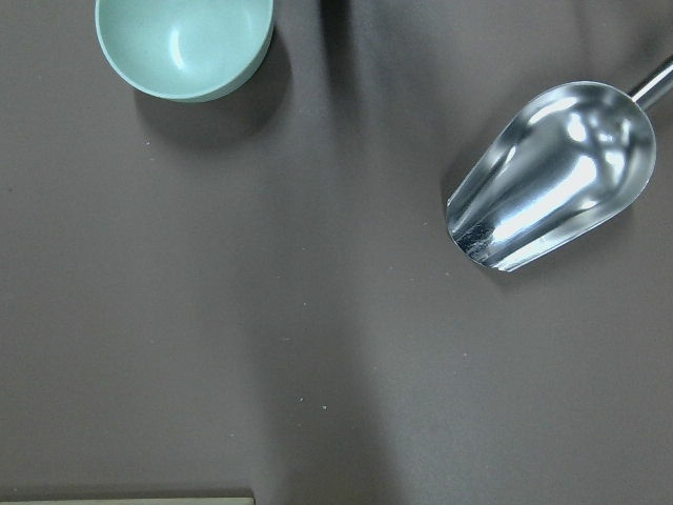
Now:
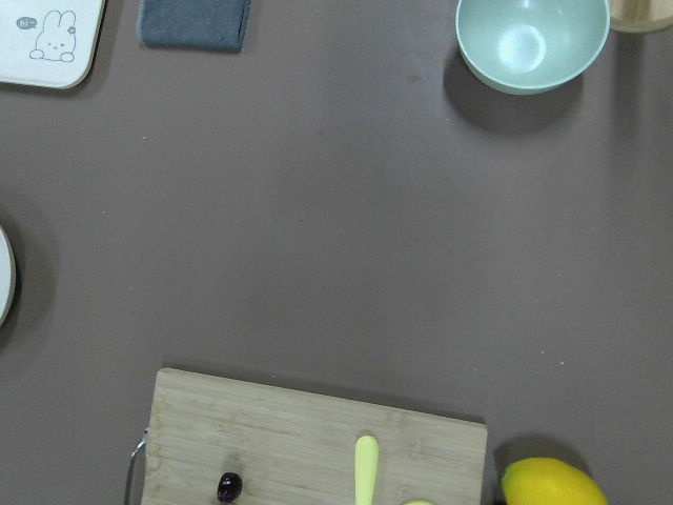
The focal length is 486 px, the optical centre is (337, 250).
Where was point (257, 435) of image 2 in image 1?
out of view
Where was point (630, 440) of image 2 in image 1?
[414, 480]
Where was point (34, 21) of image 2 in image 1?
out of view
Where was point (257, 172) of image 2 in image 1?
out of view
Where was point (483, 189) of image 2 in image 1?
[202, 220]
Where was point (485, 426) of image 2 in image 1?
[252, 499]
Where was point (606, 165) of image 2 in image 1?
[332, 163]
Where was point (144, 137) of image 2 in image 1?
out of view
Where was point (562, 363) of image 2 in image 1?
[325, 407]
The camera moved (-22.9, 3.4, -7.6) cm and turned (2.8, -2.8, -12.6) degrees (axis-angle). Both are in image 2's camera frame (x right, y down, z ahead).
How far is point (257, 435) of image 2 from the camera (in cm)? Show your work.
Same point in image 1: out of view, so can't triangulate
Estimated depth ≈ 47.8 cm
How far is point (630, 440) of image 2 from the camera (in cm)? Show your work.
Same point in image 1: (414, 480)
Lens distortion: small
Without the rotation = (414, 480) rotated by (-2.8, 2.8, 12.6) degrees = (384, 526)
Disparity in x = 384 - 630 = -246 px
Pixels from centre = 384 - 337 = 47 px
Depth = (focal length · move right - pixels from centre · move ahead) / disparity = (486 · (-22.9) - 47 · (-7.6)) / (-246) = (-11129.4 - (-357.2)) / (-246) = -10772.2 / (-246) = 43.8 cm
